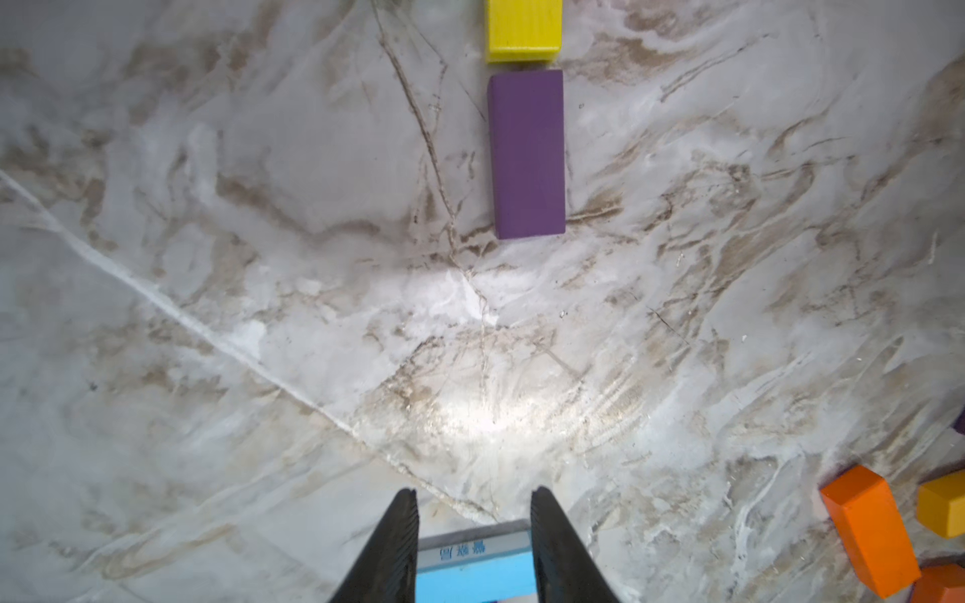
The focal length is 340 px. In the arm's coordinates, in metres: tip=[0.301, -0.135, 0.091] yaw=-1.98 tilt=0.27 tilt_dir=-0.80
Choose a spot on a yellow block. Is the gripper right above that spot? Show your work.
Yellow block: at (524, 23)
Spot straight below the gripper: (459, 379)
Gap right in the picture ≈ 0.025 m
Gap up in the picture ≈ 0.143 m
Picture right, in the arm's axes = (cos(yaw), sin(yaw)) = (cos(-1.98), sin(-1.98)) = (-0.398, -0.917)
Picture up, in the arm's axes = (-sin(yaw), cos(yaw)) = (0.917, -0.398)
Move = gap right * picture right + gap up * picture up = 0.025 * (-0.398, -0.917) + 0.143 * (0.917, -0.398) = (0.121, -0.080) m
Target = tip + move = (0.301, -0.135) + (0.121, -0.080) = (0.422, -0.215) m
Distance to move = sqrt(0.121^2 + (-0.080)^2) = 0.145 m
Lined up (within 0.02 m)? 0.145 >= 0.02, so no
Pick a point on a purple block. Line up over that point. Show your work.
Purple block: at (524, 93)
Spot straight below the gripper: (459, 379)
Gap right in the picture ≈ 0.026 m
Gap up in the picture ≈ 0.120 m
Picture right, in the arm's axes = (cos(yaw), sin(yaw)) = (cos(-1.98), sin(-1.98)) = (-0.398, -0.917)
Picture up, in the arm's axes = (-sin(yaw), cos(yaw)) = (0.917, -0.398)
Move = gap right * picture right + gap up * picture up = 0.026 * (-0.398, -0.917) + 0.120 * (0.917, -0.398) = (0.100, -0.072) m
Target = tip + move = (0.301, -0.135) + (0.100, -0.072) = (0.401, -0.207) m
Distance to move = sqrt(0.100^2 + (-0.072)^2) = 0.123 m
Lined up already (within 0.02 m)? 0.123 >= 0.02, so no
